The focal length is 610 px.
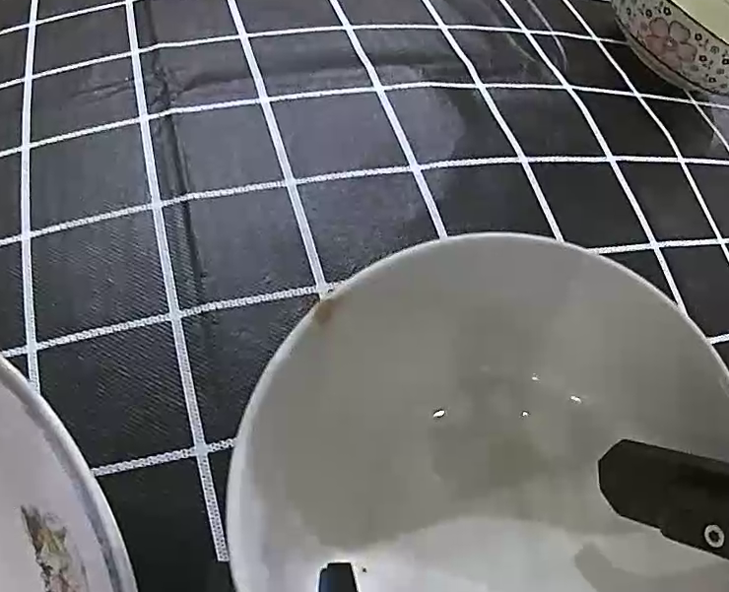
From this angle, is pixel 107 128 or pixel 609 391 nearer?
pixel 609 391

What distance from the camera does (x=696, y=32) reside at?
0.263 m

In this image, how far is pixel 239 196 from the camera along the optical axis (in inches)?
8.64

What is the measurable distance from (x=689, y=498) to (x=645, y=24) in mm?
280

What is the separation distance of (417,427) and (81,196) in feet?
0.505

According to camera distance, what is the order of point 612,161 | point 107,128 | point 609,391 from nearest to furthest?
point 609,391 → point 107,128 → point 612,161

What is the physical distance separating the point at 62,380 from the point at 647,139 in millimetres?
289

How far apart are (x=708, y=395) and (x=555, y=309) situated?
0.135 feet

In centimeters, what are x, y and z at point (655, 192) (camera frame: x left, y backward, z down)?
(-14.0, -26.6, -5.5)

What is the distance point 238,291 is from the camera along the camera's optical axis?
201mm

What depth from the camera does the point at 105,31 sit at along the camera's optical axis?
256 millimetres

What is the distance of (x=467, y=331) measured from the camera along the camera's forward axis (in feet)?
0.441

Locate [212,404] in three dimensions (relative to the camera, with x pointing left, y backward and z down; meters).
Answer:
(0.047, -0.181, 0.033)

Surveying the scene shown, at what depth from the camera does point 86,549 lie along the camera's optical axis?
11.5 centimetres

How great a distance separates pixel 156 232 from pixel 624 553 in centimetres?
18.0

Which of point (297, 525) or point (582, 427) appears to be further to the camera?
point (582, 427)

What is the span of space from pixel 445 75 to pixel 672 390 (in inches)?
7.65

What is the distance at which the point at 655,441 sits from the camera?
13.1 centimetres

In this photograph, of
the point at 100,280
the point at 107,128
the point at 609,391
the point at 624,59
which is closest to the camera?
the point at 609,391

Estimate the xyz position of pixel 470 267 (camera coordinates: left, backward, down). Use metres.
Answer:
(-0.022, -0.125, -0.006)

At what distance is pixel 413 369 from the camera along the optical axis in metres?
0.134

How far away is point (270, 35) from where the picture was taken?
0.267m

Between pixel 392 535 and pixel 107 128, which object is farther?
pixel 107 128
